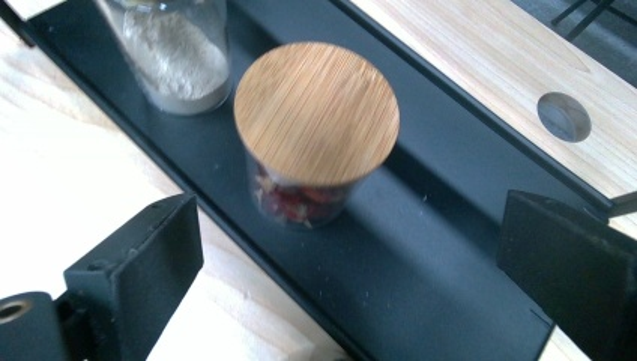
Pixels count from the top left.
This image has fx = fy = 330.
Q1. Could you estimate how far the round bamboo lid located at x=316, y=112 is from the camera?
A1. 5.2 inches

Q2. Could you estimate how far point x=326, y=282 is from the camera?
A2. 7.6 inches

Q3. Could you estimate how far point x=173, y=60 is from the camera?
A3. 6.8 inches

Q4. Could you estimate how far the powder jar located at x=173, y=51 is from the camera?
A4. 6.5 inches

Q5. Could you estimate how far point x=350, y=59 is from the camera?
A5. 5.7 inches

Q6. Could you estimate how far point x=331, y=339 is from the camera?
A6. 7.6 inches

